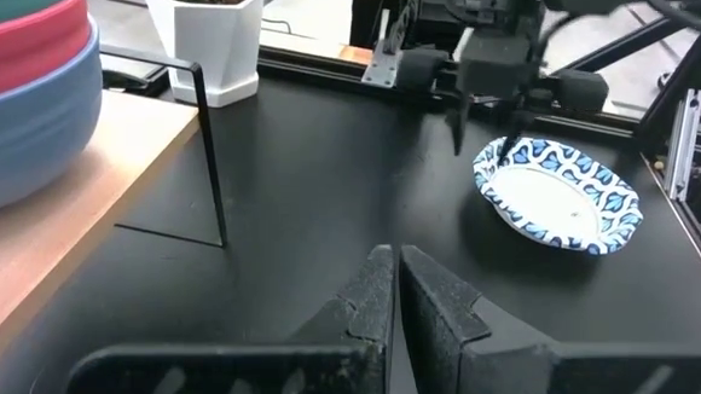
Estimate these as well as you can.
For this image, is the surface at (341, 133) less than 1000 millimeters away from the camera?
Yep
The surface at (500, 250) or the surface at (496, 10), which one's closer?
surface at (496, 10)
The surface at (219, 212) — depth in millimeters? Just the number.
349
